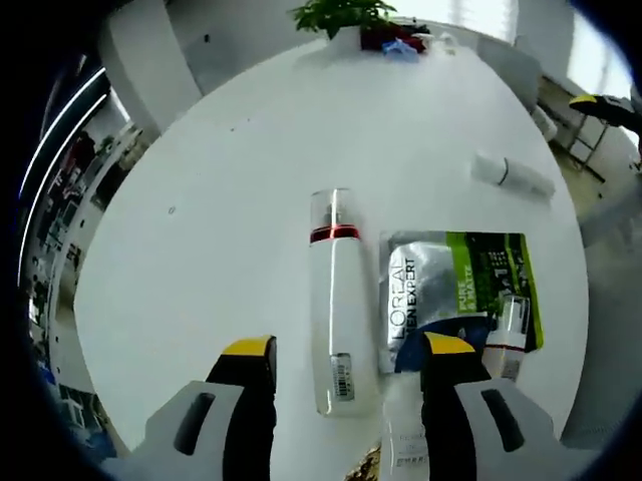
As for point <163, 275> and point <461, 319>, the farther away is point <163, 275>.
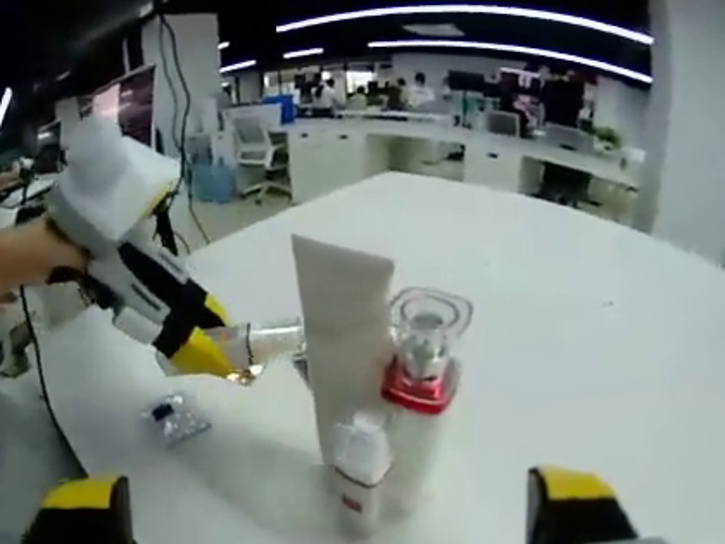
As for point <568, 196> and point <315, 536>, the farther away is point <568, 196>.
